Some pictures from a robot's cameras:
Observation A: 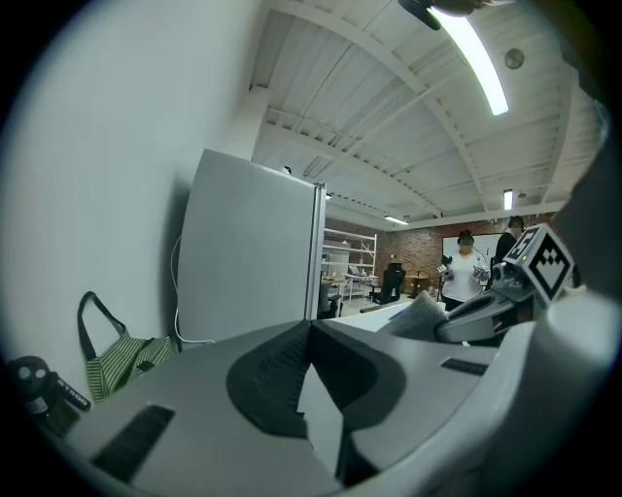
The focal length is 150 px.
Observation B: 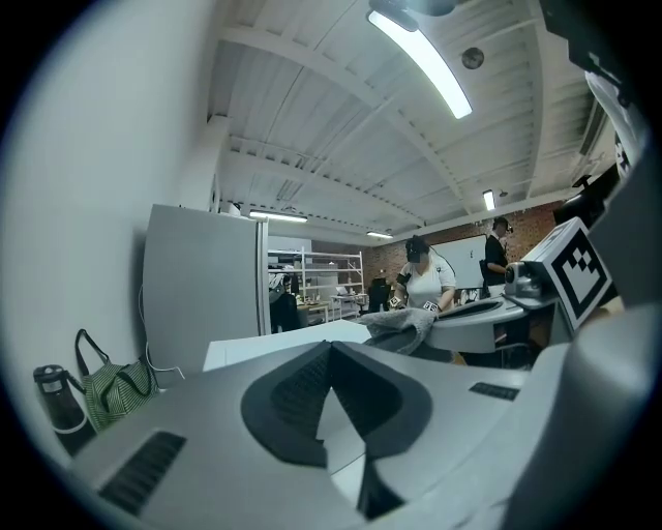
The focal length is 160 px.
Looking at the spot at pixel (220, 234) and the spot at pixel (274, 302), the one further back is the spot at pixel (274, 302).
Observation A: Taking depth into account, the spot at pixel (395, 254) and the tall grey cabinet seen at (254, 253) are 5.346 meters apart.
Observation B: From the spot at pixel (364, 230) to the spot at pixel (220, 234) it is 4.578 meters.
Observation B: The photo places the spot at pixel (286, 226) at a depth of 4.260 meters.
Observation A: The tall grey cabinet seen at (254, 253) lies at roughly 0.512 meters from the camera.
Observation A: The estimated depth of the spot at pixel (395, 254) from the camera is 4.770 meters.
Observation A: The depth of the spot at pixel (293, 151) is 2.398 meters.
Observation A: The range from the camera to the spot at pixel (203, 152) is 0.396 meters.
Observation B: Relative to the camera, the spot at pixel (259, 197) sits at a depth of 3.074 meters.
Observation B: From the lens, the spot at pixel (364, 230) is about 4.829 meters away.
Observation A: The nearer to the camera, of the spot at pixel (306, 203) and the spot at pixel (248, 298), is the spot at pixel (248, 298).
